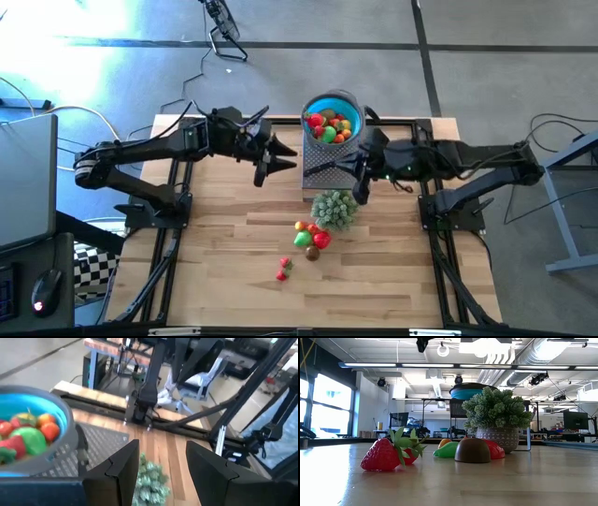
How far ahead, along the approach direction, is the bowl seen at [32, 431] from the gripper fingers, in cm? Roughly 12.7 cm
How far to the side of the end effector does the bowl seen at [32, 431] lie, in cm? 20.2 cm left
